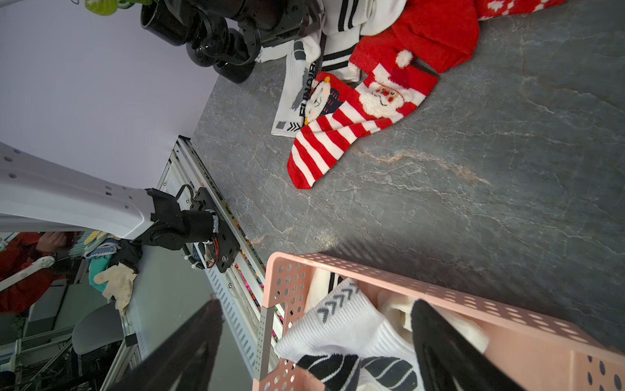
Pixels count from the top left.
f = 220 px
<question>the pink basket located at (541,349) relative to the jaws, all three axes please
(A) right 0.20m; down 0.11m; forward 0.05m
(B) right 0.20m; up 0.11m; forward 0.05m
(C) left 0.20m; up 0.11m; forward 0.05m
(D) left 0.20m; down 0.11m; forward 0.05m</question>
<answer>A</answer>
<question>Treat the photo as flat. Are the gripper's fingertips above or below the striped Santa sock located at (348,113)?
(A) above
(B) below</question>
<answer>B</answer>
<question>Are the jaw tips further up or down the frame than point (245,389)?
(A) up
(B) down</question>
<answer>A</answer>
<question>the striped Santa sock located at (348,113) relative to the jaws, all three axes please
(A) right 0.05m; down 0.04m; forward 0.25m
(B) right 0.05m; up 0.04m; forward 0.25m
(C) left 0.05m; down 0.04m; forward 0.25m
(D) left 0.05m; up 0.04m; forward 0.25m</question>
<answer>B</answer>
